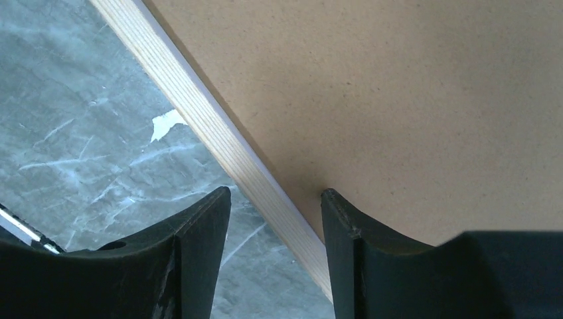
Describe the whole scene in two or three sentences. A plain brown board edged with a pale wooden strip lies on a grey, marbled surface. Two dark gripper fingers reach in from the bottom of the view, one on either side of the strip. A small torn white scrap sits on the marbled surface beside the strip.
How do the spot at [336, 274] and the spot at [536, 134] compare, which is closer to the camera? The spot at [336, 274]
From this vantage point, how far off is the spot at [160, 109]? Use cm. 15.1 centimetres
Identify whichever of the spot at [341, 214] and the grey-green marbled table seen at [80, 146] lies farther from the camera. The grey-green marbled table seen at [80, 146]
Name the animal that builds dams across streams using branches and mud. The beaver
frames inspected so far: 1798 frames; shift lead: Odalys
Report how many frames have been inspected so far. So far, 1798 frames have been inspected.
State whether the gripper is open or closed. Open
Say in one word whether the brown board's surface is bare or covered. Bare
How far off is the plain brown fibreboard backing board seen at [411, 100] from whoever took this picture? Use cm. 14.3 centimetres
